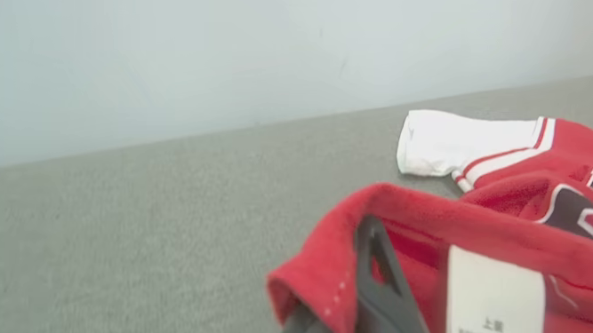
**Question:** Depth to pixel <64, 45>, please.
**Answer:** It's 47.4 cm away.

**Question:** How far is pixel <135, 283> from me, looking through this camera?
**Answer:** 23.0 cm or so.

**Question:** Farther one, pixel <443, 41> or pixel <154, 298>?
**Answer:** The farther one is pixel <443, 41>.

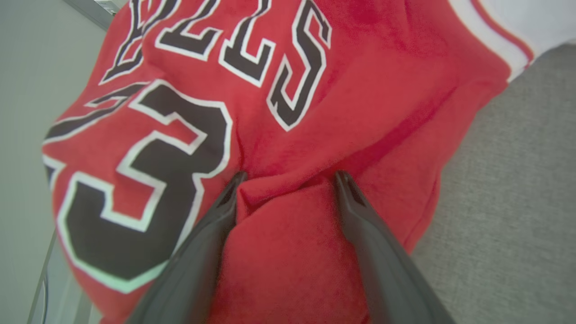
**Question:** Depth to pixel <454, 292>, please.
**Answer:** It's 8.9 cm away.

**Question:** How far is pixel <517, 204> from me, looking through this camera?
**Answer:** 8.9 cm or so.

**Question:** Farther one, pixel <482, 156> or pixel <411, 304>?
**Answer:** The farther one is pixel <482, 156>.

